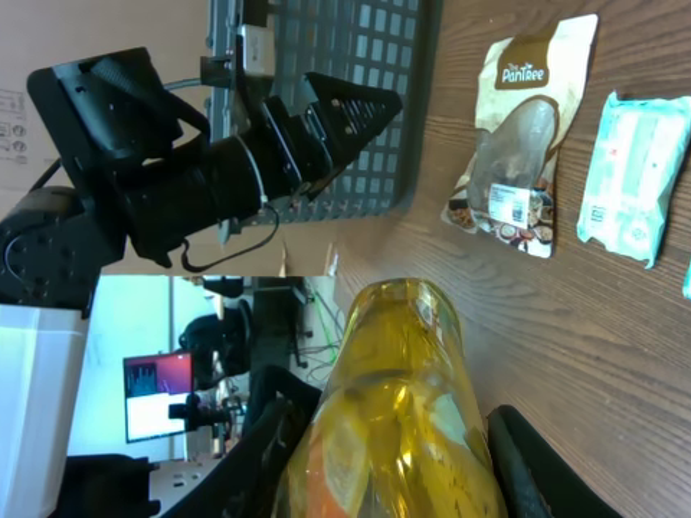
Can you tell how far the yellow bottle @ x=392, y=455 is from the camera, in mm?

It's about 83 mm away.

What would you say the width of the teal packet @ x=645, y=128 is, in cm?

About 7.0 cm.

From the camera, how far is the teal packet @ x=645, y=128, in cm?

It's about 35.2 cm away.

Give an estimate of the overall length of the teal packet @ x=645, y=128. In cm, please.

Looks like 12.4 cm.

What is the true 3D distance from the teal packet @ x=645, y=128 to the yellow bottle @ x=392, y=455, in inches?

The distance is about 13.8 in.

